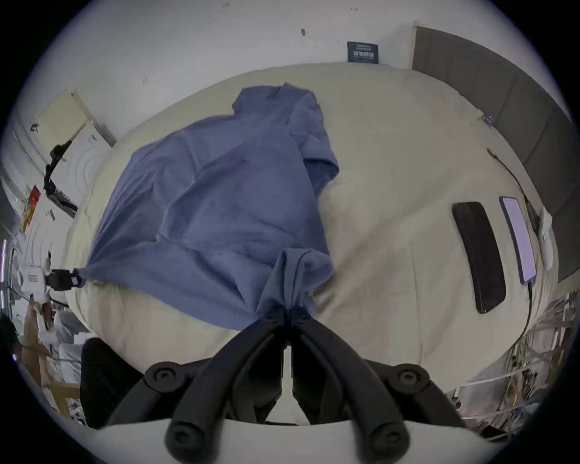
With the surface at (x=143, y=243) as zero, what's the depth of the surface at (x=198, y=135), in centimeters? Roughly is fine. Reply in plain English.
by 8 cm
